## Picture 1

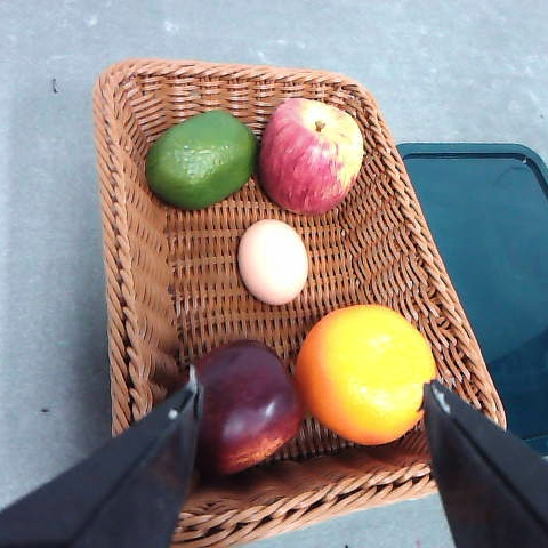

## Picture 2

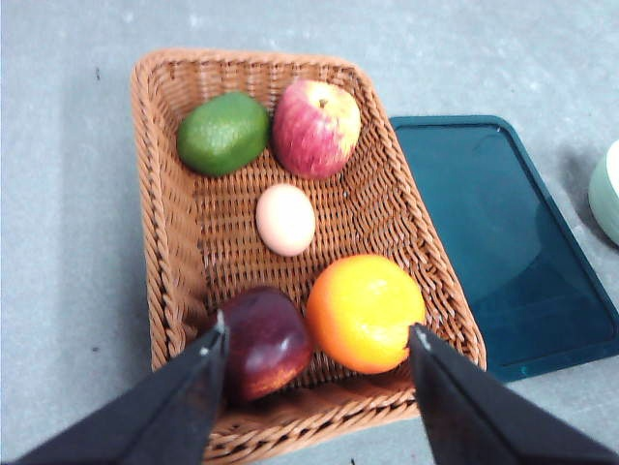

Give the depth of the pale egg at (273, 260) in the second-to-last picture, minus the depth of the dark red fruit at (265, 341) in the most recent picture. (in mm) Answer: 71 millimetres
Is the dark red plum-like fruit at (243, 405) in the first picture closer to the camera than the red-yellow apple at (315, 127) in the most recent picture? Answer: yep
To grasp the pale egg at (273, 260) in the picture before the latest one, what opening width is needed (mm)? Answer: about 44 millimetres
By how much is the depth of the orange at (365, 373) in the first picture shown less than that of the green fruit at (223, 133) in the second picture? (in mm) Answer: 54 millimetres
